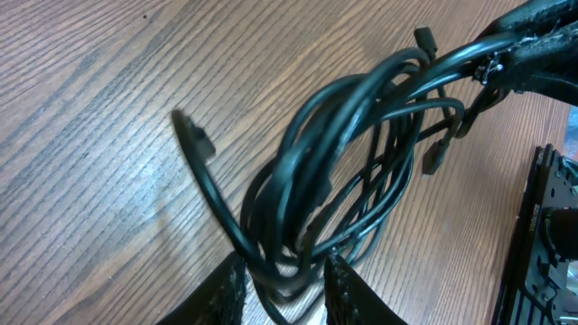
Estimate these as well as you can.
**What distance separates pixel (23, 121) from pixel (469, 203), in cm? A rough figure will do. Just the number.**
45

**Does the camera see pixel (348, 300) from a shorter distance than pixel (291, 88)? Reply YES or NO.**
YES

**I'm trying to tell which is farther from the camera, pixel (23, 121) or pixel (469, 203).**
pixel (469, 203)

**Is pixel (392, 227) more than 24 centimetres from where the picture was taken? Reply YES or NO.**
YES

